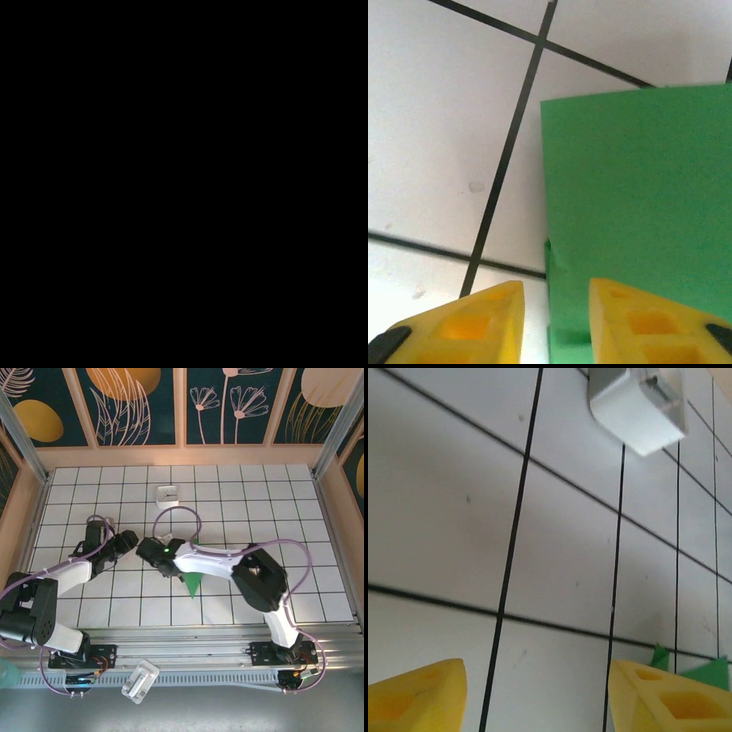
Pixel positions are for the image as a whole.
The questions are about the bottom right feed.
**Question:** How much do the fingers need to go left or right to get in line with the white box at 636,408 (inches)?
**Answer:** For the white box at 636,408: 3.1 in right.

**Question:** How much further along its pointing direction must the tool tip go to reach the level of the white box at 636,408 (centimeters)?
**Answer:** 19.9 cm ahead.

